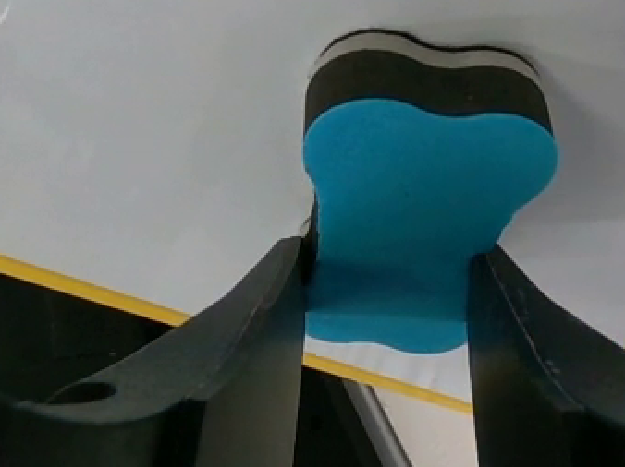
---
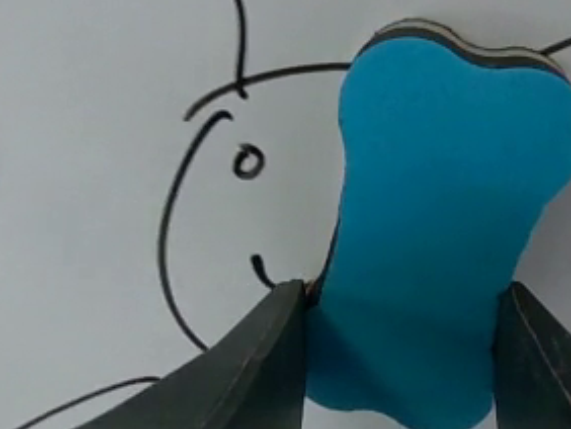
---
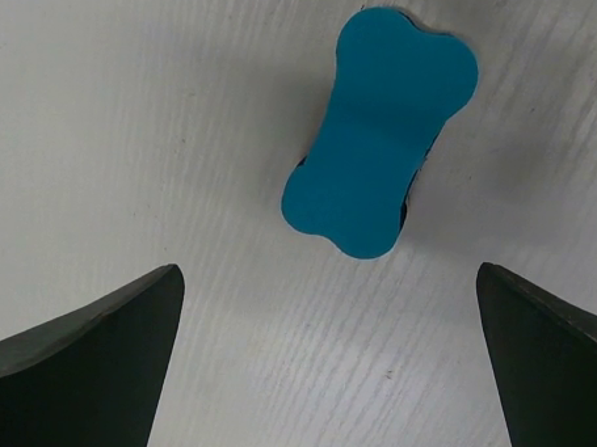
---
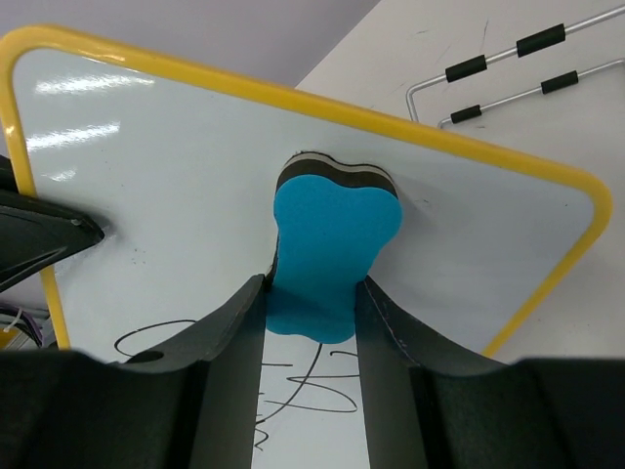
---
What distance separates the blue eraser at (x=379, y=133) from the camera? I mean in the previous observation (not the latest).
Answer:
148 mm
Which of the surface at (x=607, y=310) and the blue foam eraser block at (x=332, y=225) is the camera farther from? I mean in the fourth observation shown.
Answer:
the surface at (x=607, y=310)
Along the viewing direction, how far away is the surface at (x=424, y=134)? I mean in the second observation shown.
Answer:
126 mm
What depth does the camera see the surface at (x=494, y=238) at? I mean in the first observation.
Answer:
126 mm
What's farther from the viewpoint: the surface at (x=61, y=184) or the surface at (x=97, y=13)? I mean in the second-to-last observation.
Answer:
the surface at (x=61, y=184)
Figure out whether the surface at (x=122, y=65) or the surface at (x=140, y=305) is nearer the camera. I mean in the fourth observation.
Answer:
the surface at (x=122, y=65)
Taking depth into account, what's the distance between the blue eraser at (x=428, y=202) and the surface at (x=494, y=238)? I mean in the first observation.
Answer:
15 mm
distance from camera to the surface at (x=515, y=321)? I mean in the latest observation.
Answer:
165 mm
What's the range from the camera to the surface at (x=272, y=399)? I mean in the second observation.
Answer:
111 mm
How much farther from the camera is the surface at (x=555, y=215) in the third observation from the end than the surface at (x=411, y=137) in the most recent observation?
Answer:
28 mm
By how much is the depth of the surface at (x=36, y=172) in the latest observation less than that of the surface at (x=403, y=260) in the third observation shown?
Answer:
47 mm
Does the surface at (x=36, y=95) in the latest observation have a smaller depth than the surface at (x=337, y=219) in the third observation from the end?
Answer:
yes
